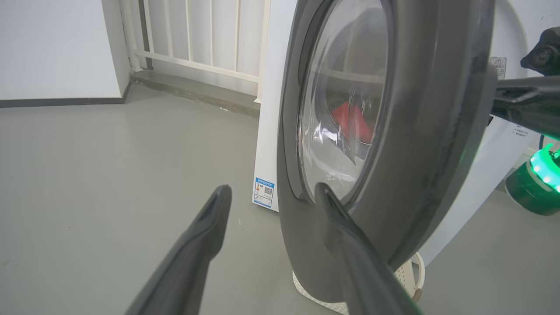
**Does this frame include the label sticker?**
yes

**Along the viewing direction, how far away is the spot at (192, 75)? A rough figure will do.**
roughly 1457 mm

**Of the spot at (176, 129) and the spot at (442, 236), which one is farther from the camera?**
the spot at (176, 129)

